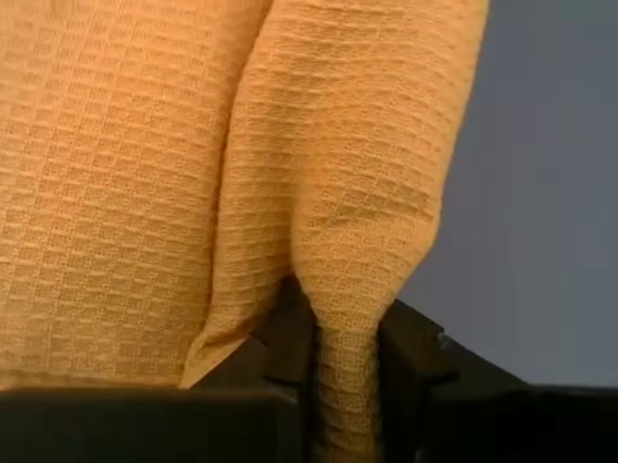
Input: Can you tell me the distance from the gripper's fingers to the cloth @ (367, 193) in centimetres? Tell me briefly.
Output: My estimate: 3.8 cm.
